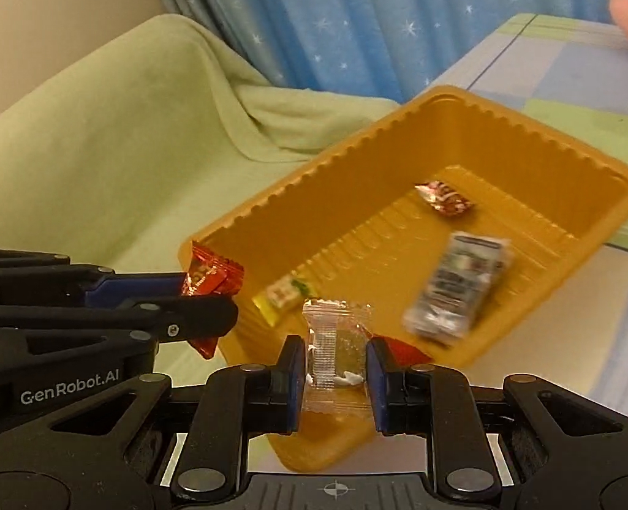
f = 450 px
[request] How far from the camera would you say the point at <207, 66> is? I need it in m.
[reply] Maybe 1.117 m.
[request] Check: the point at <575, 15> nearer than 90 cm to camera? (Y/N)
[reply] Y
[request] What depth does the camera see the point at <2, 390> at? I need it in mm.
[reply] The depth is 99 mm.
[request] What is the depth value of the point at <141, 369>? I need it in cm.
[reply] 14.0 cm or so.
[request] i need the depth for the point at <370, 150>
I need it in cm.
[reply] Maybe 36.8 cm.
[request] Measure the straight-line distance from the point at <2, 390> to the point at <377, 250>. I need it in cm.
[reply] Roughly 29.9 cm.
